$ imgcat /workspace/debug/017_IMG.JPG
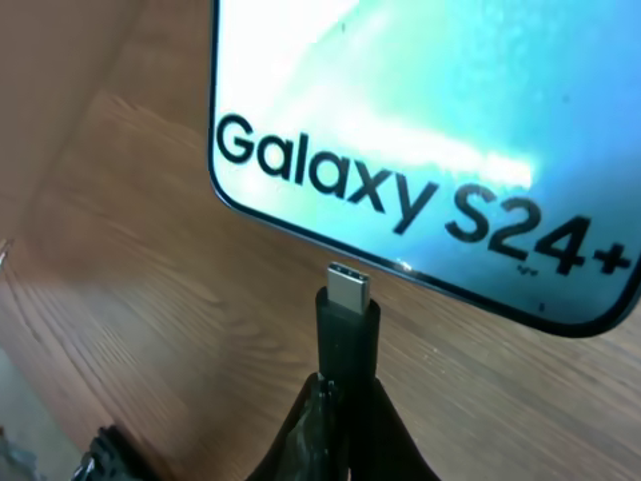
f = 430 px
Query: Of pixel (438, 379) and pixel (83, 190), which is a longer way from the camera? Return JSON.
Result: {"result": "pixel (83, 190)"}
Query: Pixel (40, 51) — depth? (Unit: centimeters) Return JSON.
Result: {"result_cm": 70.3}
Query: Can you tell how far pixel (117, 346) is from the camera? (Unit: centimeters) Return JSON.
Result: {"result_cm": 58.6}
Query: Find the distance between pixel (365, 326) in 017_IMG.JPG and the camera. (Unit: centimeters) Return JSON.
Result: {"result_cm": 8.4}
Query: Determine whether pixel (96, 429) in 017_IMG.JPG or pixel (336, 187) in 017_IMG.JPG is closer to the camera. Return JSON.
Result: {"result": "pixel (336, 187) in 017_IMG.JPG"}
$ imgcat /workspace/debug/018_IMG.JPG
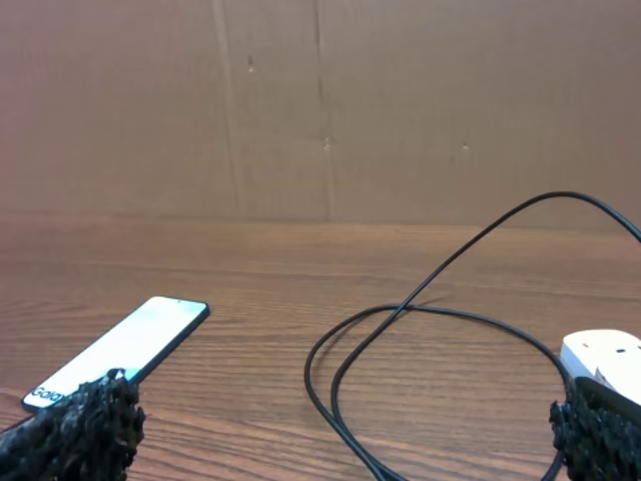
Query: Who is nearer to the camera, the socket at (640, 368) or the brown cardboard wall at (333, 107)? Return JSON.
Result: {"result": "socket"}
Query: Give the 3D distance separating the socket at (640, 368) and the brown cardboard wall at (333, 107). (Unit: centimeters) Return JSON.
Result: {"result_cm": 46.7}
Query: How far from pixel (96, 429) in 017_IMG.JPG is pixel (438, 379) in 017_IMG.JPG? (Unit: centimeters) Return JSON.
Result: {"result_cm": 44.5}
